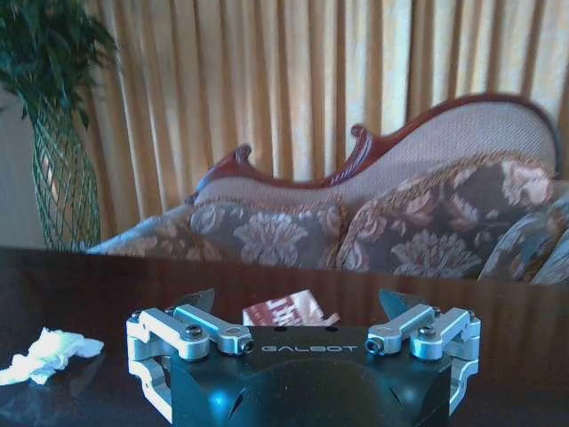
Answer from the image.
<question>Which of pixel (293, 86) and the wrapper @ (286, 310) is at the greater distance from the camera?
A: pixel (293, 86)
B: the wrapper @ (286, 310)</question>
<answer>A</answer>
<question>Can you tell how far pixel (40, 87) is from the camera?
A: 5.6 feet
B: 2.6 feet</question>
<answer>A</answer>
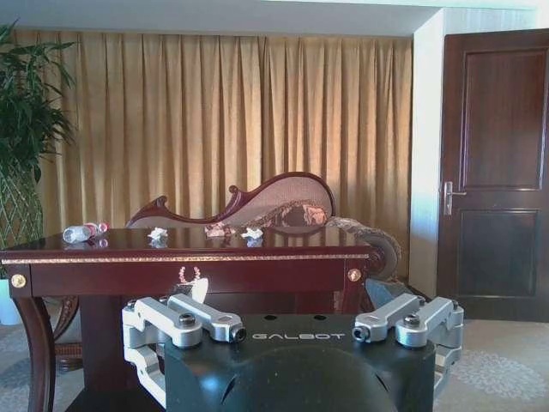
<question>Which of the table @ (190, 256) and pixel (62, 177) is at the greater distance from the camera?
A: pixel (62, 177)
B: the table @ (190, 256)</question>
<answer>A</answer>
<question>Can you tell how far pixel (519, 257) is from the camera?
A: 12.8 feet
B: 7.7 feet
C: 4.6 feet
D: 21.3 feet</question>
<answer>B</answer>
